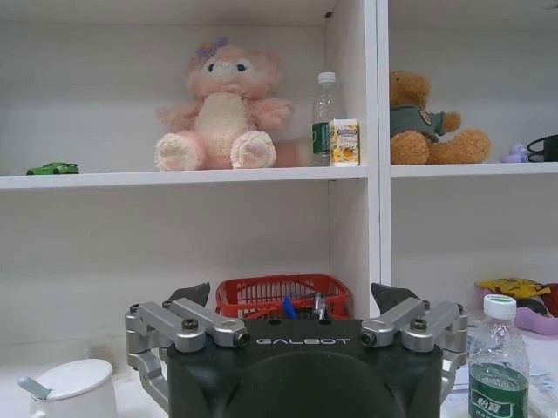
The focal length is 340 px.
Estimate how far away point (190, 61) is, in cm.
68.5
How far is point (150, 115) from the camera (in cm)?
72.3
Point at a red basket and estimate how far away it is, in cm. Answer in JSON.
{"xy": [245, 291], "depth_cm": 75.9}
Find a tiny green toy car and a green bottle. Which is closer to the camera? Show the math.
Tiny green toy car: pixel (55, 167), depth ~ 54.7 cm
Green bottle: pixel (499, 363), depth ~ 38.4 cm
Comparison: 38.4 < 54.7
Answer: green bottle
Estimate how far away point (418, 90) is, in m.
0.67
